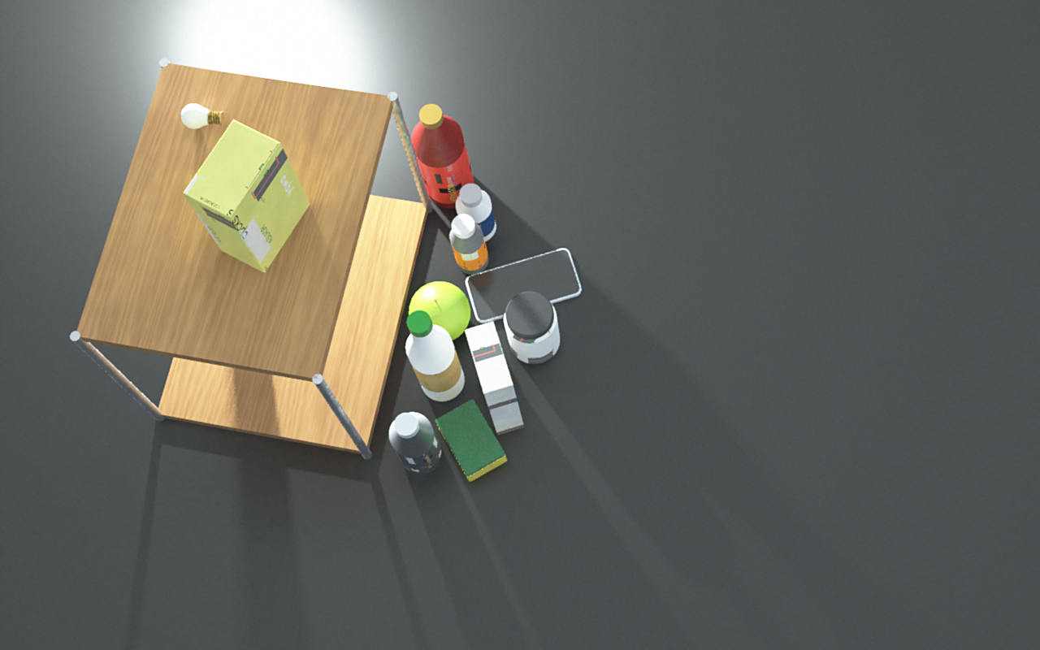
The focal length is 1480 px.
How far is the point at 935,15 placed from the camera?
2168 millimetres

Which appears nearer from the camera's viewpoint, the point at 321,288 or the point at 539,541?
the point at 321,288

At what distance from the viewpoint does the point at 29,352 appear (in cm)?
209.4

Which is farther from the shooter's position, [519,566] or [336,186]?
[519,566]

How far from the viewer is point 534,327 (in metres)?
1.93

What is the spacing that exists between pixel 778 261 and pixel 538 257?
0.33 metres

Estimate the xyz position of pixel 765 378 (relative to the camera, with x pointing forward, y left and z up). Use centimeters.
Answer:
(199.6, -33.1, -7.2)

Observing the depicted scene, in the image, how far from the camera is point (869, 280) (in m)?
2.03

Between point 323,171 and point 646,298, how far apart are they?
20.08 inches

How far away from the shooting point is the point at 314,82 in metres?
2.21

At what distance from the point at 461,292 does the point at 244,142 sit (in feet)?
1.54

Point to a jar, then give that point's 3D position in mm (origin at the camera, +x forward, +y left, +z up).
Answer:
(532, 327), at (1931, -16, -4)

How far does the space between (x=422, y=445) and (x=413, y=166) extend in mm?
378

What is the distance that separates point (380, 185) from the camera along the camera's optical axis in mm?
2142

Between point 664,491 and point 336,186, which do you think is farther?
point 664,491

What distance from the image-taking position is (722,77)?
7.086 ft

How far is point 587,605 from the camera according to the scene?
1909 mm

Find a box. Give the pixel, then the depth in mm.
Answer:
(495,378), 1830 mm

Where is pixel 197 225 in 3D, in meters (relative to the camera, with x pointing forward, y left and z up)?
(1.775, 0.386, 0.119)
